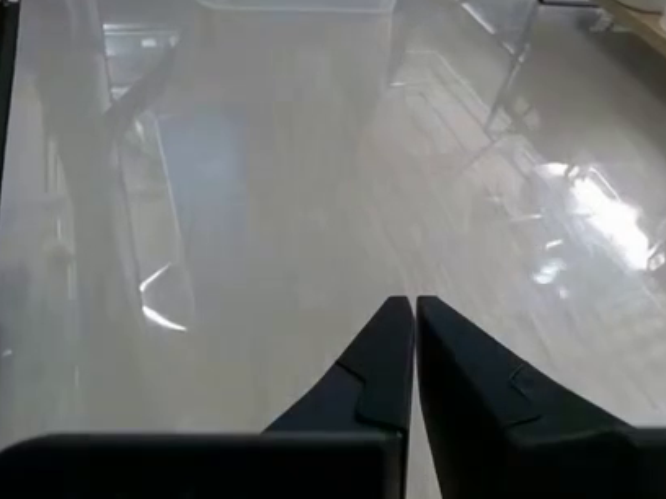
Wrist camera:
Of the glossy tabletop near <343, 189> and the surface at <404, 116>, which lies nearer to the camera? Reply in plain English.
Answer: The glossy tabletop near <343, 189>, by the look of it.
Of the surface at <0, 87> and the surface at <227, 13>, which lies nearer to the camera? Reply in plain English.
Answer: The surface at <0, 87>, by the look of it.
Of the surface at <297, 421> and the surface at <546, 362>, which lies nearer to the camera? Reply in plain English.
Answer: The surface at <297, 421>, by the look of it.
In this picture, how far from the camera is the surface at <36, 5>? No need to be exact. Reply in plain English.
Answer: It's roughly 41 cm from the lens.
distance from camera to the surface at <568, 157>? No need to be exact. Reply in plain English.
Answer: The camera is 36 cm from the surface at <568, 157>.
